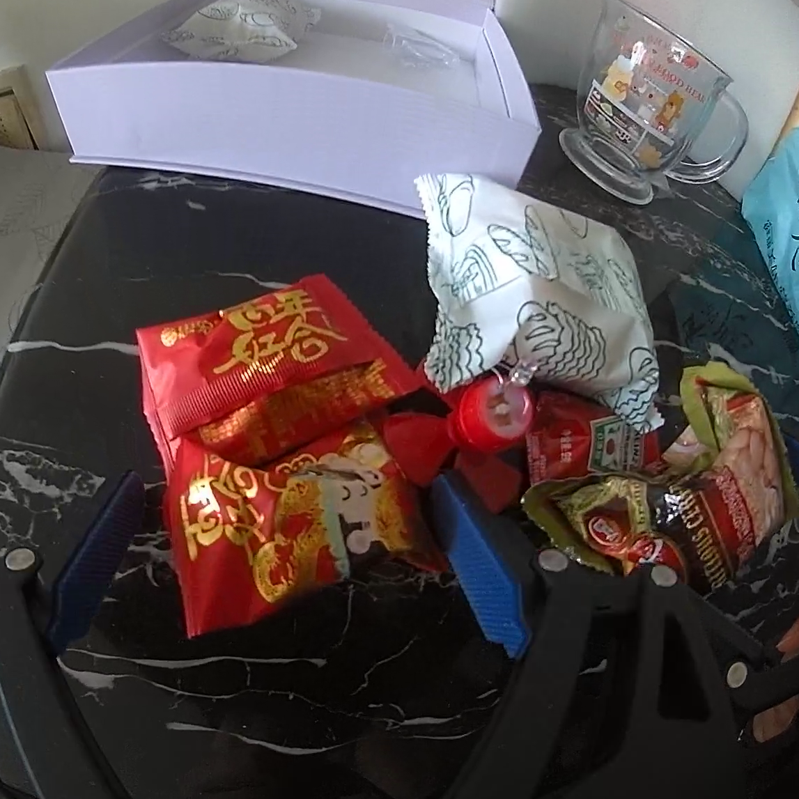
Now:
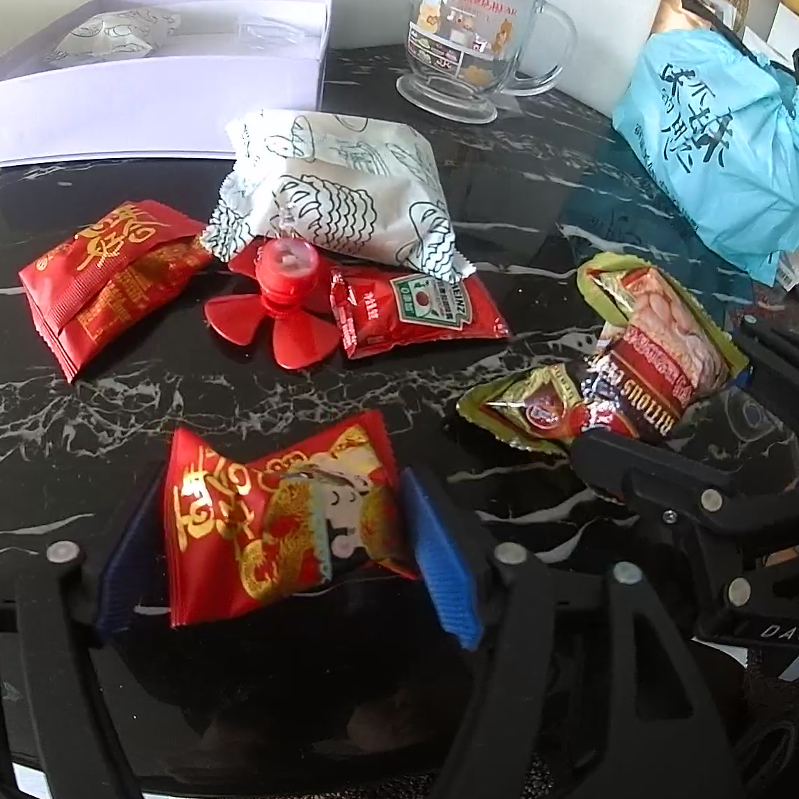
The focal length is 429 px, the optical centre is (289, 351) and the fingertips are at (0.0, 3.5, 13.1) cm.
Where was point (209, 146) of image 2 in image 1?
[384, 194]
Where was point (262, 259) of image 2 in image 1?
[470, 398]
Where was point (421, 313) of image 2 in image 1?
[605, 463]
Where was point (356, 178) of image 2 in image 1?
[591, 311]
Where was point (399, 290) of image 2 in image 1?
[595, 436]
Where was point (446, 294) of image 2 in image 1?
[629, 442]
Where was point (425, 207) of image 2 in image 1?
[644, 354]
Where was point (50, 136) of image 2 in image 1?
[176, 141]
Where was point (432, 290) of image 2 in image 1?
[620, 437]
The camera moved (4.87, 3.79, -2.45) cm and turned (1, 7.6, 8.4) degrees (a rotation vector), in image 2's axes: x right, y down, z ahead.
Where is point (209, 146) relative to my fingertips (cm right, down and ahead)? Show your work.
Same point in image 1: (384, 194)
Lens distortion: too large to triangulate
Estimated depth ≈ 20.1 cm
Right of the camera ≈ -4.1 cm
Down from the camera ≈ -10.5 cm
Offset = (right, down, depth) - fingertips = (-4.1, -10.5, 20.1) - (0.0, 3.5, 13.1) = (-4.1, -14.0, 7.0) cm
Between the fingers? no
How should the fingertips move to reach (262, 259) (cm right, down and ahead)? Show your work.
Same point in image 1: (470, 398)
Lens distortion: too large to triangulate
Estimated depth ≈ 13.4 cm
Right of the camera = (x - centre x) × depth / focal length = (262 - 289) × 13.4 / 429 = -0.8 cm
Down from the camera = (y - centre y) × depth / focal length = (259 - 351) × 13.4 / 429 = -2.9 cm
Offset = (right, down, depth) - fingertips = (-0.8, -2.9, 13.4) - (0.0, 3.5, 13.1) = (-0.8, -6.4, 0.3) cm
Between the fingers? no
